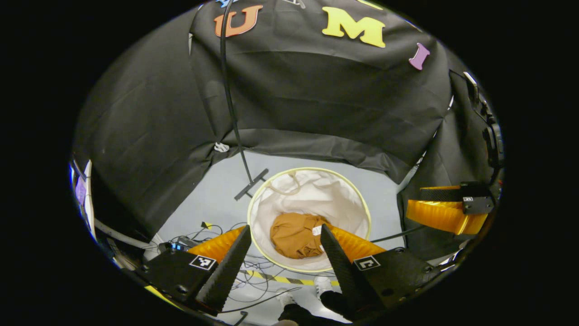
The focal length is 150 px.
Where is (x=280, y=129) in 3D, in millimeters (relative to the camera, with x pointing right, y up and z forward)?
(-85, 281, 967)

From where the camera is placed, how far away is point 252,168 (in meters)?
1.03

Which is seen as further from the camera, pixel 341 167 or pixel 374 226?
pixel 341 167

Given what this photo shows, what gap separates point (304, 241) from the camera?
0.51 m

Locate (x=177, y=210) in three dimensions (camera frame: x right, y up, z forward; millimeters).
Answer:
(-840, -365, 764)

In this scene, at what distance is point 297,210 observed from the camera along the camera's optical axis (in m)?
0.61

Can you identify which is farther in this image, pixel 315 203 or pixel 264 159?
pixel 264 159

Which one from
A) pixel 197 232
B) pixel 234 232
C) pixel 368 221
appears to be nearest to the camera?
pixel 234 232

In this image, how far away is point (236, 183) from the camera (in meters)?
0.96

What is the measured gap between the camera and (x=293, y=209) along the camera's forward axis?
24.11 inches

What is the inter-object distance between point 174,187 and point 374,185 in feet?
4.89

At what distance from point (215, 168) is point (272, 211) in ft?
2.27

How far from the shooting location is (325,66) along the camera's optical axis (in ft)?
1.84

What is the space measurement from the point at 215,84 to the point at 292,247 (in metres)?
1.08

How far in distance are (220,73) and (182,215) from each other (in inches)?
42.97

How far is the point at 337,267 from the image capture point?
0.261ft

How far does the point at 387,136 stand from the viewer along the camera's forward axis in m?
0.87

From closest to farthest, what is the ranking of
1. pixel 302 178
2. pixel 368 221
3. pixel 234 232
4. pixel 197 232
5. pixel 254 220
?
pixel 234 232 < pixel 368 221 < pixel 254 220 < pixel 302 178 < pixel 197 232

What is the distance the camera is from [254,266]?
51.4 centimetres

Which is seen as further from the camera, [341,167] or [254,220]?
[341,167]

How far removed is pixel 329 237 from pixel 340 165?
102.8 centimetres

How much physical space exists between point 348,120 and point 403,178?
805mm

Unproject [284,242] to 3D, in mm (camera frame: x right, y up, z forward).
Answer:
(-31, -346, 507)
